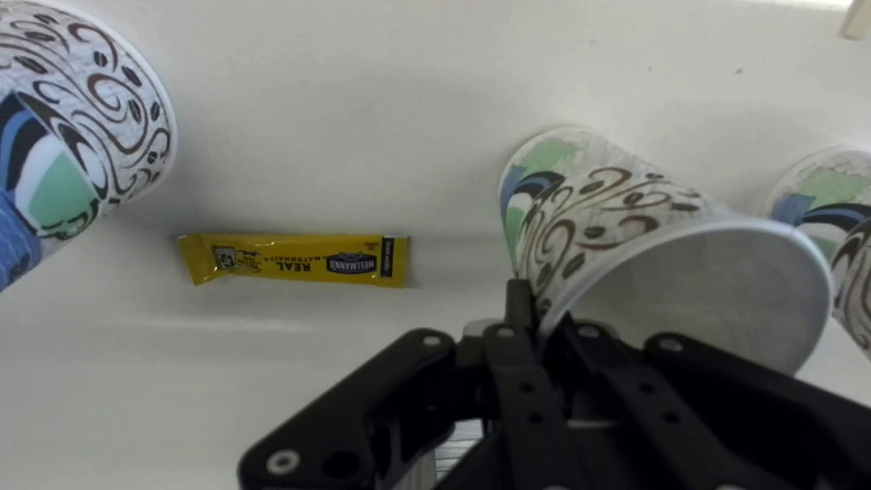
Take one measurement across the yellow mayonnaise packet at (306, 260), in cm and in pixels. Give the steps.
True size ≈ 11.3 cm
Edge pixels: (182, 258), (408, 262)
Apparent size = √((408 − 182)² + (262 − 258)²) = 226 px
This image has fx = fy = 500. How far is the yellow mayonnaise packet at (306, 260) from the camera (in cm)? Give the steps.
Distance = focal length × true size / apparent size = 500 × 11.3 / 226 = 25.0 cm
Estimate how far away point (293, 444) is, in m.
0.09
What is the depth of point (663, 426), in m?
0.09
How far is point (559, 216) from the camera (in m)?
0.16
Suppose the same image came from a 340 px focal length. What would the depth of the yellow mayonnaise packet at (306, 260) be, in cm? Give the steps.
Distance = focal length × true size / apparent size = 340 × 11.3 / 226 = 17.0 cm
